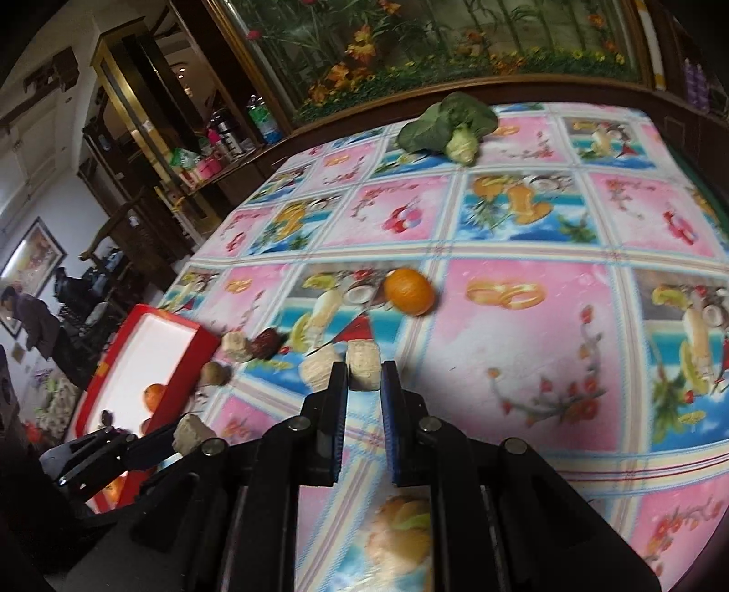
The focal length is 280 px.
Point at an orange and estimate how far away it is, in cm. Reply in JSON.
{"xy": [408, 288], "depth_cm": 16.6}
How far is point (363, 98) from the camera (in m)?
1.02
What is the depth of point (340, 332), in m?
0.20
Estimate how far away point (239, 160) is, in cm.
141.6
